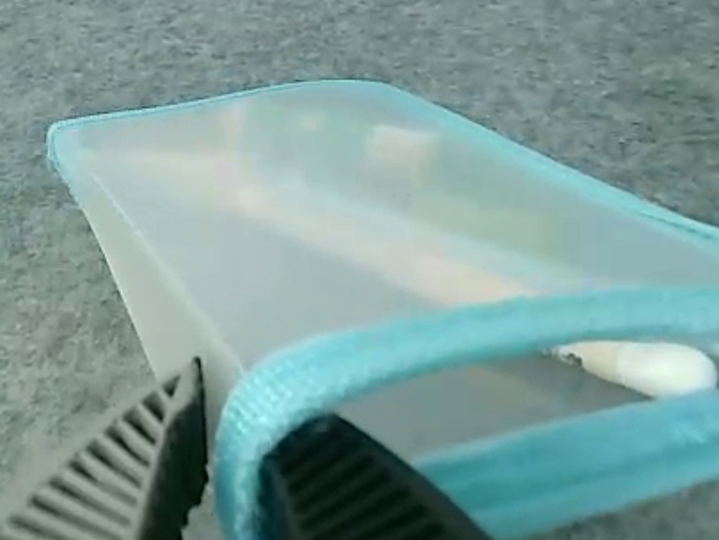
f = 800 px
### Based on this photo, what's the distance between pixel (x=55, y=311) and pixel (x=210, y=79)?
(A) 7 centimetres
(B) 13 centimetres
(B)

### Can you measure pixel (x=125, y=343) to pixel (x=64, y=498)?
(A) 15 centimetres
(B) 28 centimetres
(A)

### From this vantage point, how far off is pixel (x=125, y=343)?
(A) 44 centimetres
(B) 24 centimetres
(B)

